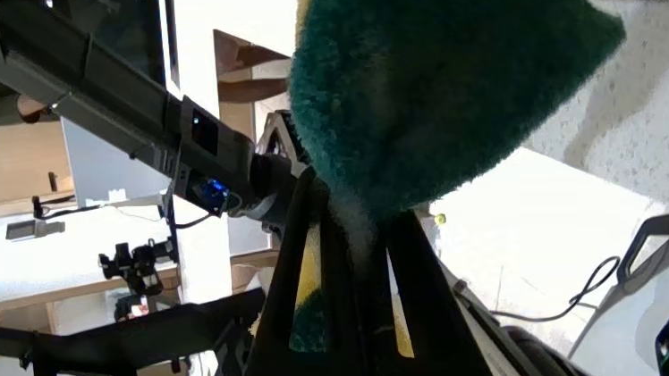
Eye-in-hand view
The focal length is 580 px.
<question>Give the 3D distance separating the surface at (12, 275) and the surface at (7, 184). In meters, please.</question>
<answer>0.54</answer>
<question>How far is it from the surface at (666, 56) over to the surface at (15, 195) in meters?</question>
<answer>3.64</answer>
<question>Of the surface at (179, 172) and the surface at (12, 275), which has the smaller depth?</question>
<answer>surface at (179, 172)</answer>
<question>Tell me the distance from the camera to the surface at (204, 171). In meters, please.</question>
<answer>0.59</answer>
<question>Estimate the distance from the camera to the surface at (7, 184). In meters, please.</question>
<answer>3.27</answer>
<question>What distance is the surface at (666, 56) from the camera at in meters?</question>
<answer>0.30</answer>
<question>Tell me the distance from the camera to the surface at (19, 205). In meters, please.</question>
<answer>3.33</answer>
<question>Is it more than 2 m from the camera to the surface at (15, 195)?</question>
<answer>Yes</answer>
